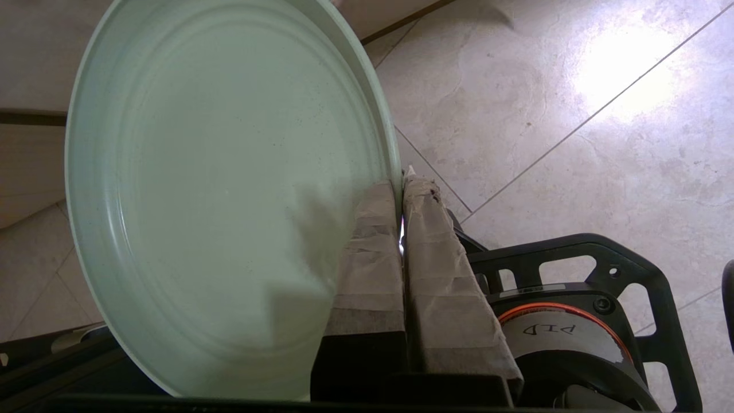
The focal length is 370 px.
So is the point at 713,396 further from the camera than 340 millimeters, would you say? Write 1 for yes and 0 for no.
1
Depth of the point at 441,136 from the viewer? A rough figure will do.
686 millimeters
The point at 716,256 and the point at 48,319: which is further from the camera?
the point at 48,319
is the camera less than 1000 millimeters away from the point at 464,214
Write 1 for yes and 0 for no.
1
